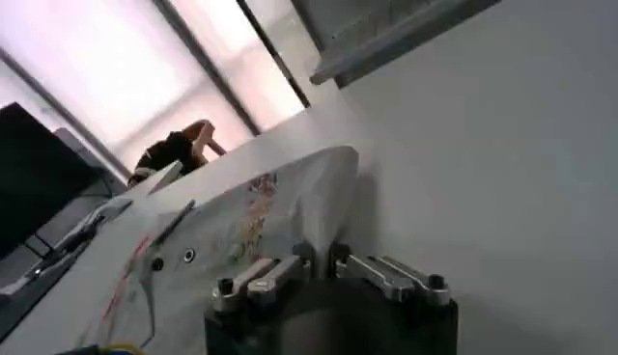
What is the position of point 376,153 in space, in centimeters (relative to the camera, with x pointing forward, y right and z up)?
(30.9, 6.1, 2.9)

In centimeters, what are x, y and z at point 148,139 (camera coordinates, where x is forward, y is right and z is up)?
(225.8, -116.9, 31.4)

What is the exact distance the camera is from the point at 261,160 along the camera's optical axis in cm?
50.6

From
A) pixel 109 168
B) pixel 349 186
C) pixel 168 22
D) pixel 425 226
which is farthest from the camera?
pixel 109 168

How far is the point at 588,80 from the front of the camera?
218mm

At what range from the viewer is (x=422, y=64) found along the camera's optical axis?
421mm

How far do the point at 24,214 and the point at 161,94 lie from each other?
49.35 inches

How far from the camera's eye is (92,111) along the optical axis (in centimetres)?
220.8

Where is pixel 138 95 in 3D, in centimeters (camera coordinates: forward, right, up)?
(205.0, -112.5, 57.2)

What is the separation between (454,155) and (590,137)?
7.8 cm

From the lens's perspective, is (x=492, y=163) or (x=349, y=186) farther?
(x=349, y=186)

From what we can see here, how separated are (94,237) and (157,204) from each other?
0.967ft

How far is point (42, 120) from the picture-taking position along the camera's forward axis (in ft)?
7.636

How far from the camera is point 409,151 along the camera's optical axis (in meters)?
0.278

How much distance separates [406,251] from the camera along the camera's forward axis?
0.196 metres

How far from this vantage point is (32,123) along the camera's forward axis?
1009 millimetres

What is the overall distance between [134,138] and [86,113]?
1.186 ft

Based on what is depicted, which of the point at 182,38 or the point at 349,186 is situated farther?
the point at 182,38

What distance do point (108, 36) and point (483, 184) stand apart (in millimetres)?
2261

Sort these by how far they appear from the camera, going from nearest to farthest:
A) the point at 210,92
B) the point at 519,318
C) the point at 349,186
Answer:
the point at 519,318
the point at 349,186
the point at 210,92

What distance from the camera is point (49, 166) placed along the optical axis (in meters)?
1.013

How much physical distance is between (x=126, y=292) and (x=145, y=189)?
0.602m

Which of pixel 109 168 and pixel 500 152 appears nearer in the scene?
pixel 500 152
